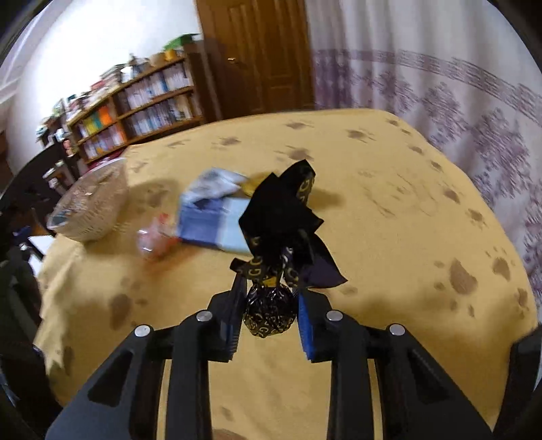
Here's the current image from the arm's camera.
What's the z-distance of the white basket from the camera in metres? Leave out the unit.
=> 0.214
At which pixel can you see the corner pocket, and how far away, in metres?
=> No corner pocket in view.
Point to the small pinkish packet.
=> (154, 242)
what is distance of the yellow paw-print tablecloth near (390, 210) to the camera
Measure in metres. Leave out the unit.
=> 0.219
